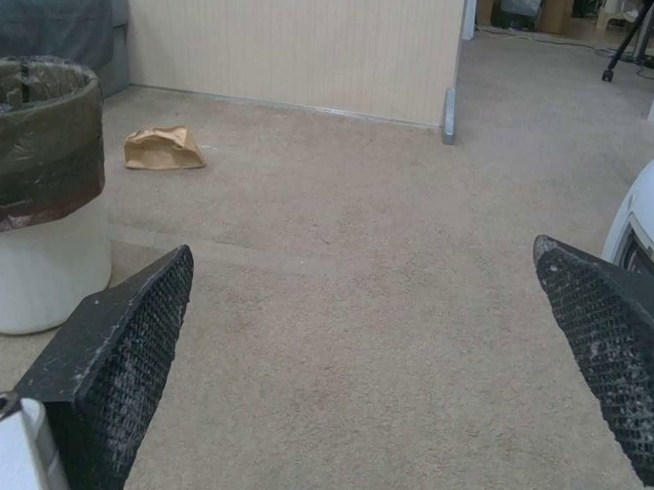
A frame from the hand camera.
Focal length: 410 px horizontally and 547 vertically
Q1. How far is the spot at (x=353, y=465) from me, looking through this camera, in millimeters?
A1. 478

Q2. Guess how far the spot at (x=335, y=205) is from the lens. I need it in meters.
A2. 0.992

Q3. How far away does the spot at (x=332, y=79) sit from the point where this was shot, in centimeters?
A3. 149.2

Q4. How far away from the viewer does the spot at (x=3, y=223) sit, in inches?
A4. 21.7

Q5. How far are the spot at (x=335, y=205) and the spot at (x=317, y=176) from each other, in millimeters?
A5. 131

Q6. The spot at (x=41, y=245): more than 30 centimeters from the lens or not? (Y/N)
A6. Y

